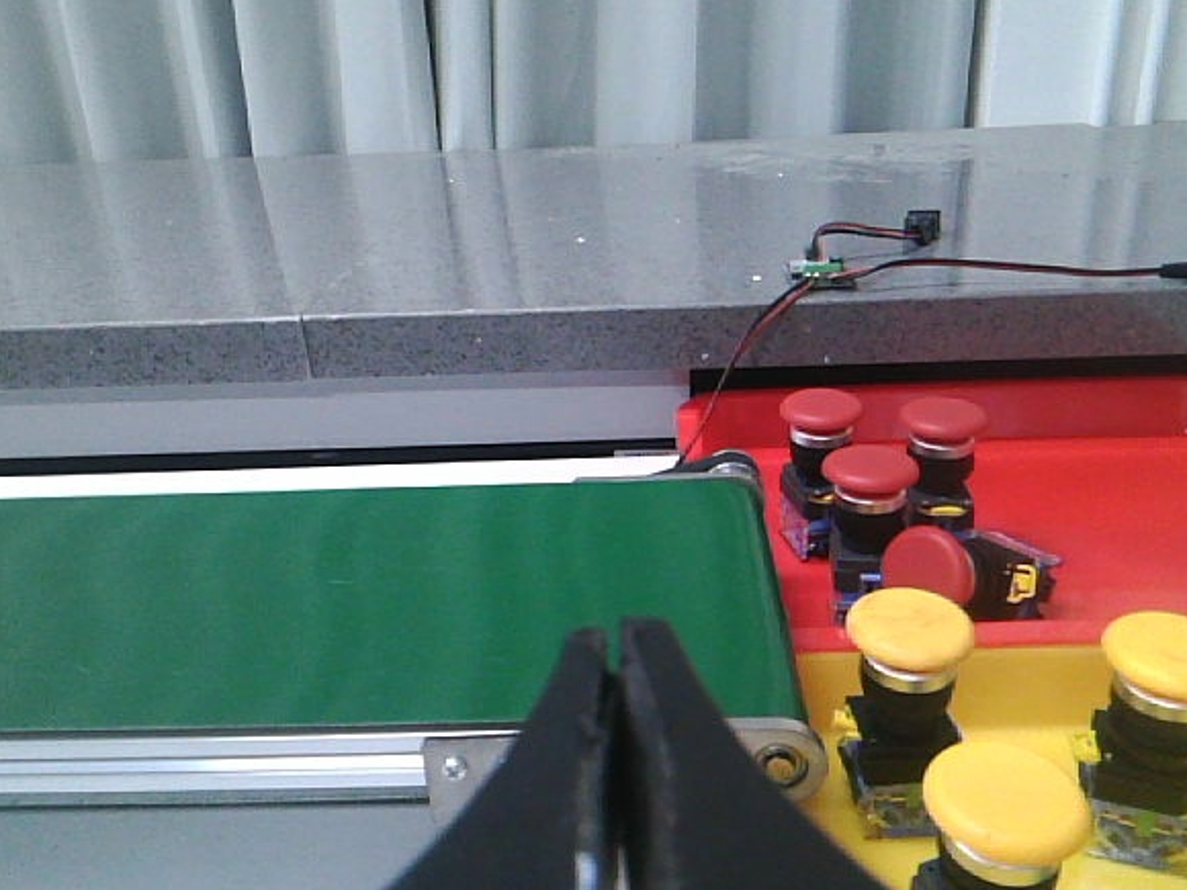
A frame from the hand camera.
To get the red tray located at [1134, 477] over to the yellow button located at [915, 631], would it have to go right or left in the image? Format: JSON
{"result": "left"}
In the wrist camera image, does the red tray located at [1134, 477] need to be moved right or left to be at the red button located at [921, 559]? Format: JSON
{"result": "left"}
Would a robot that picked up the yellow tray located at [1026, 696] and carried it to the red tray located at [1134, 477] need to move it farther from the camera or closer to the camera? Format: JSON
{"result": "farther"}
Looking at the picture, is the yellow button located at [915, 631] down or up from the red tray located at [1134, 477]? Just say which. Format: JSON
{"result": "down"}
